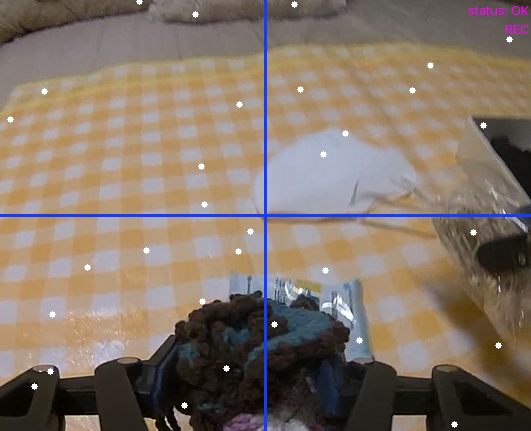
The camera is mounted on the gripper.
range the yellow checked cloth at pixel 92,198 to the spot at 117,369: 26.0 cm.
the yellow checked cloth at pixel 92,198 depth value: 31.9 cm.
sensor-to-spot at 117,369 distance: 9.2 cm.
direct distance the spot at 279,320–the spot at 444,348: 16.9 cm.
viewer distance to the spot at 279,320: 12.8 cm.
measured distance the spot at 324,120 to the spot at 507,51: 48.9 cm.
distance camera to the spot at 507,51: 58.7 cm.
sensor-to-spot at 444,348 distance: 23.4 cm.
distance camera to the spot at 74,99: 43.5 cm.
